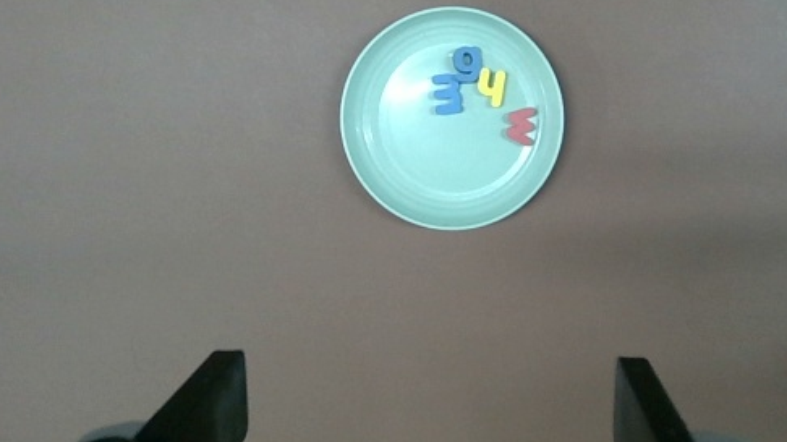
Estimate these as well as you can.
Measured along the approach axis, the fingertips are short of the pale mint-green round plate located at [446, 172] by 42.2 cm.
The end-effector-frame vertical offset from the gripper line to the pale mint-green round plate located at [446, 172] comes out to 0.5 cm up.
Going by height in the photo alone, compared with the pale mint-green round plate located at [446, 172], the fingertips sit lower.
